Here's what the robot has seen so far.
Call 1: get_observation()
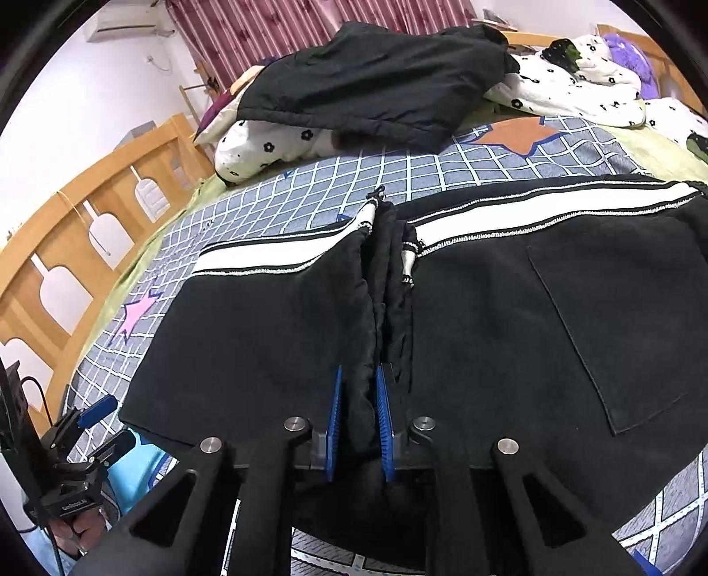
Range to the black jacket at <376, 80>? About 0.350 m.
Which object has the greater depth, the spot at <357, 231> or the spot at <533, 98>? The spot at <533, 98>.
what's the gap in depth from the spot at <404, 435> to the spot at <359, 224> About 0.117 m.
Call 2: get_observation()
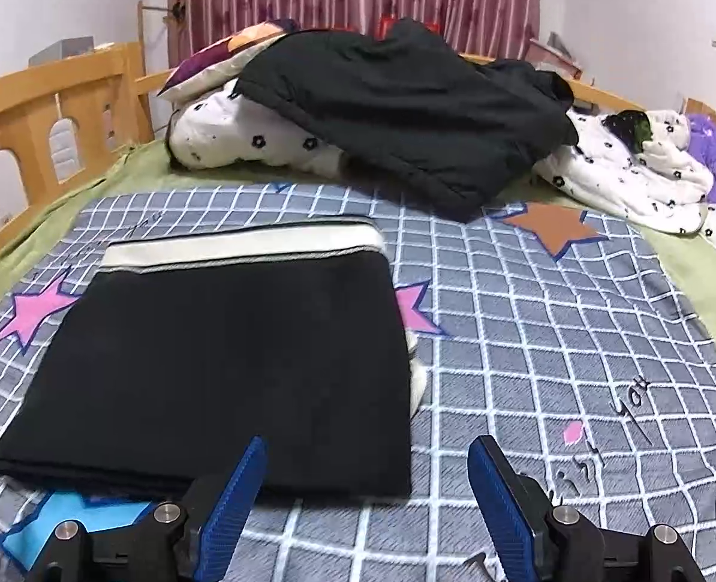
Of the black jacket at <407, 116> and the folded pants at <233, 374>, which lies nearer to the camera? The folded pants.
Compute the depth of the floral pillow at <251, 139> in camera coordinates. About 0.616 m.
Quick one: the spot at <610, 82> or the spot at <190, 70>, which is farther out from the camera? The spot at <610, 82>.
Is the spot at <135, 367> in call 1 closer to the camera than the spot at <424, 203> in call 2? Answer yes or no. Yes.
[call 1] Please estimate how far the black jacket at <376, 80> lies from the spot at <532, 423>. About 0.500 m.
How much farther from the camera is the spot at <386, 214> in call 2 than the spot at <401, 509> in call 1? 0.422 m.
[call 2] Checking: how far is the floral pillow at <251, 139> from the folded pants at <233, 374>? About 0.517 m.
